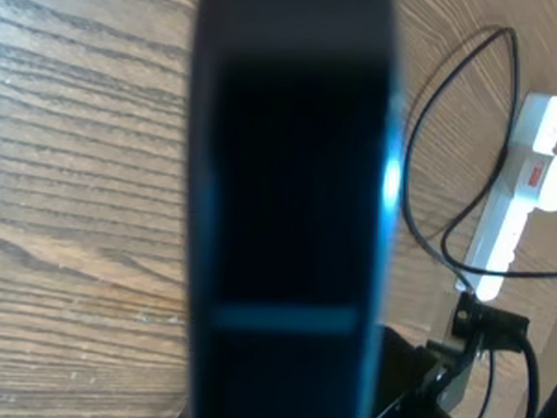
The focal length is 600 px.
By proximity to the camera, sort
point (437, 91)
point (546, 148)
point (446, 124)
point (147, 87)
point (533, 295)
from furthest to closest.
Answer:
1. point (533, 295)
2. point (546, 148)
3. point (446, 124)
4. point (437, 91)
5. point (147, 87)

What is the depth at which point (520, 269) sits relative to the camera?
0.751 m

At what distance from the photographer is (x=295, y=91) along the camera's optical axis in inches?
1.68

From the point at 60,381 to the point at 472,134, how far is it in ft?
1.311

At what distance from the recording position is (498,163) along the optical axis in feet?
1.951

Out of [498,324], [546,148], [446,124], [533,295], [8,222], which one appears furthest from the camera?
[533,295]

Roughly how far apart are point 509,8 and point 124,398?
43.1cm

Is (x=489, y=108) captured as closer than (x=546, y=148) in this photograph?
Yes

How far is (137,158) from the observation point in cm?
28.0

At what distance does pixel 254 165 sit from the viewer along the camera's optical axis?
44 millimetres

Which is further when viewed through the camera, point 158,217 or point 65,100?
point 158,217

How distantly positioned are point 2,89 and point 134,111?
62mm

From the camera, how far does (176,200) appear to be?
30.5 cm

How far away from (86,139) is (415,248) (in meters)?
0.338

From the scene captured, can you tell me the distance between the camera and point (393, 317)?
532 millimetres

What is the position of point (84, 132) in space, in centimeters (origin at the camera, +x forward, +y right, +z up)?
(25.5, -8.4, 3.3)

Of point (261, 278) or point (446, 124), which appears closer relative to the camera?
point (261, 278)

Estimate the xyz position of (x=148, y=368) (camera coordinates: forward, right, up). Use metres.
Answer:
(0.328, -0.072, -0.089)

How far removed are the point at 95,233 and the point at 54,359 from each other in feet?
0.210

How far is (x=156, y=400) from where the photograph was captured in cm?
34.0

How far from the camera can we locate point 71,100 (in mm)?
246

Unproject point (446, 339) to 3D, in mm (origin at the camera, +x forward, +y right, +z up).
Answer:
(363, 99, -77)

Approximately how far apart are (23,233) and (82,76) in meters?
0.071
